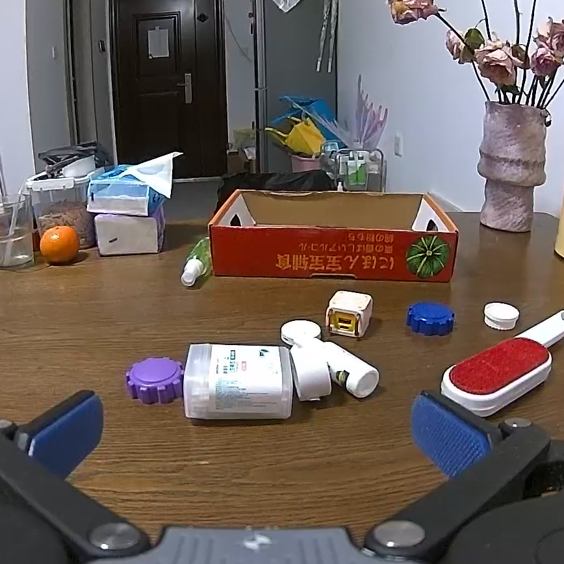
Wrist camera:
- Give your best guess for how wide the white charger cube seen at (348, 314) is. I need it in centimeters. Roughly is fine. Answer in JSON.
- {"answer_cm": 5}
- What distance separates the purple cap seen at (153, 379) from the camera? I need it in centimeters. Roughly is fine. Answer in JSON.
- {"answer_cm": 40}
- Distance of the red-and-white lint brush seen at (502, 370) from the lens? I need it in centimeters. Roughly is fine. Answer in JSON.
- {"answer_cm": 37}
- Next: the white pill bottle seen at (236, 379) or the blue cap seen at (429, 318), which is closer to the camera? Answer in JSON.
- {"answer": "white pill bottle"}
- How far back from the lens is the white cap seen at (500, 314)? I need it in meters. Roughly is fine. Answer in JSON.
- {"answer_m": 0.50}
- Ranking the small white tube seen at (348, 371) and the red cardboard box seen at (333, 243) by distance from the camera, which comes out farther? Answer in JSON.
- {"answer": "red cardboard box"}
